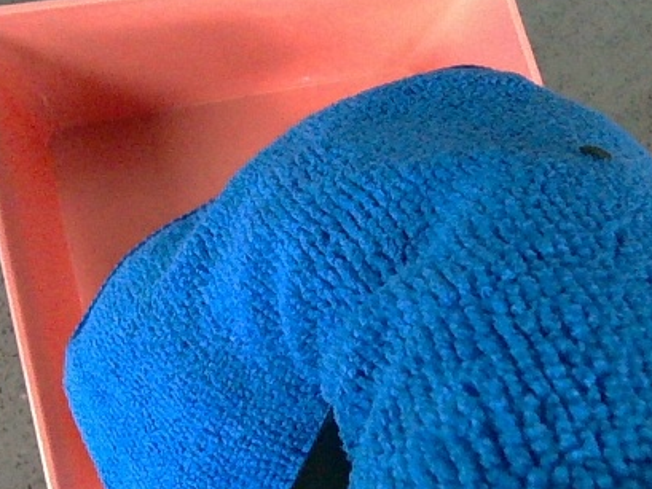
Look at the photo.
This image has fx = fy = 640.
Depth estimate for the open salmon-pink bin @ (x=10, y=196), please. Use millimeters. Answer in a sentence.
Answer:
The depth of the open salmon-pink bin @ (x=10, y=196) is 254 millimeters.
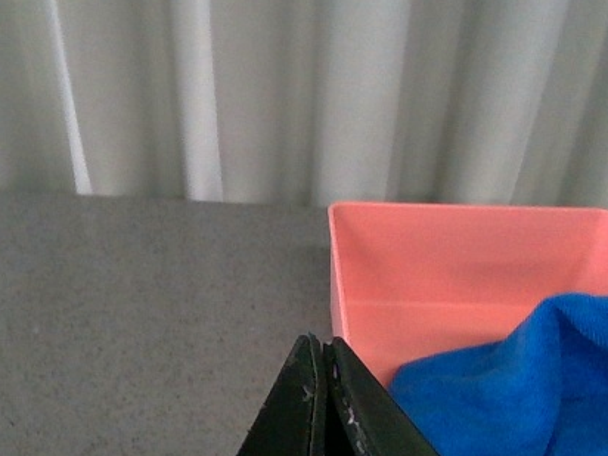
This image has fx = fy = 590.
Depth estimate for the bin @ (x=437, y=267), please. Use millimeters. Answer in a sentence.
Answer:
The depth of the bin @ (x=437, y=267) is 542 millimeters.
